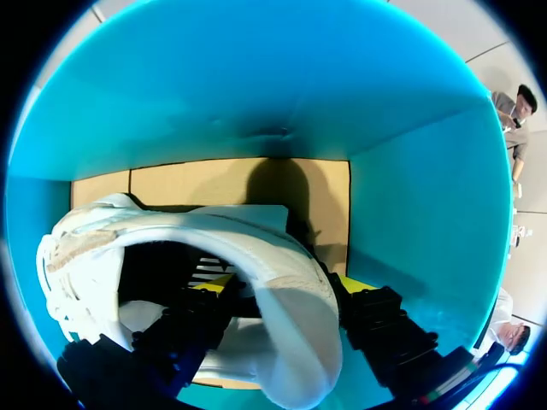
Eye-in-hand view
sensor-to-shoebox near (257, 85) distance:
50mm.
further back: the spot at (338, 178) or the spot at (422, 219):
The spot at (338, 178).
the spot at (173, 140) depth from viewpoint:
86mm.
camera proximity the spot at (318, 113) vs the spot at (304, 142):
The spot at (318, 113).
